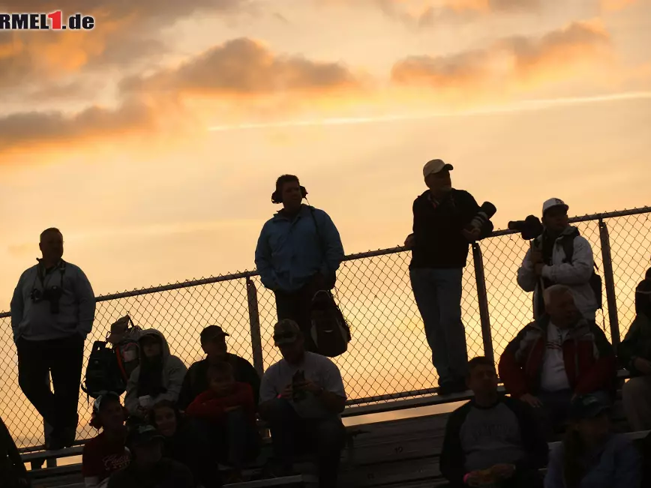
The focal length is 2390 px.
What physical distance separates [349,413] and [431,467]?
2005 mm

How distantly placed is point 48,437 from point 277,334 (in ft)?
15.7

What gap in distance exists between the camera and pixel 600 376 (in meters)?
16.7

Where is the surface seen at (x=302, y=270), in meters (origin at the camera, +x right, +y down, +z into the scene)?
(-0.19, 0.22, 19.53)

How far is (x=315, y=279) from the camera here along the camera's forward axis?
64.3 feet

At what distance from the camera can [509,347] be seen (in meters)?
17.4

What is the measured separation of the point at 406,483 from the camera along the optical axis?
17.9 m

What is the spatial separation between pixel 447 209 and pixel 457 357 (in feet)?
4.01

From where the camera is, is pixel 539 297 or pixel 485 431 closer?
pixel 485 431

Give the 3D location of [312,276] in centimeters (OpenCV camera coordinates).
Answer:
(-11, 27, 1959)

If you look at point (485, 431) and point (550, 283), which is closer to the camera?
point (485, 431)

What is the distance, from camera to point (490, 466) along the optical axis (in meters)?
15.4

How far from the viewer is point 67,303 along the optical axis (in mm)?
21078

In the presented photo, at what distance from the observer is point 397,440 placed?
19703 millimetres

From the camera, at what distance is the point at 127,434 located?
1733cm

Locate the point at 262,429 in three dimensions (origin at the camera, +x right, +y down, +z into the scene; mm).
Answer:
(-531, 1552, 20000)

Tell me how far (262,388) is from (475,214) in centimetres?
278

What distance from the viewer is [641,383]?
55.4 ft

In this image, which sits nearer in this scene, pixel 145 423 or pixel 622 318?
pixel 145 423

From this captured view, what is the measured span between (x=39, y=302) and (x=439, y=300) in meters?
3.89

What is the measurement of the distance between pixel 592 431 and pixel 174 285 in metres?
8.03
